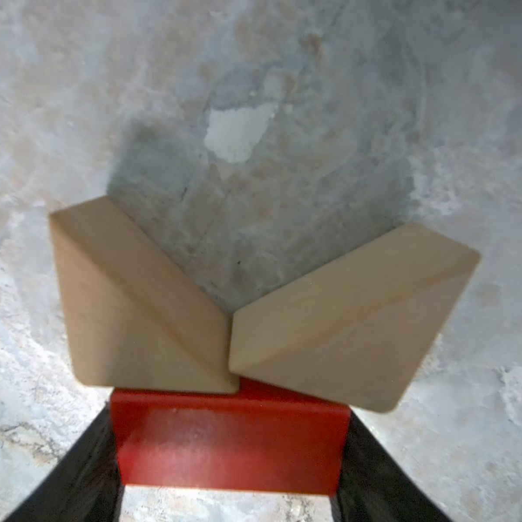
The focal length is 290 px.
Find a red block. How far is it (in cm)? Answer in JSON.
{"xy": [229, 445], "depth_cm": 7.6}
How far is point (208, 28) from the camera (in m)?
0.075
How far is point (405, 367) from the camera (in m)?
0.066
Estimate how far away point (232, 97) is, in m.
0.080
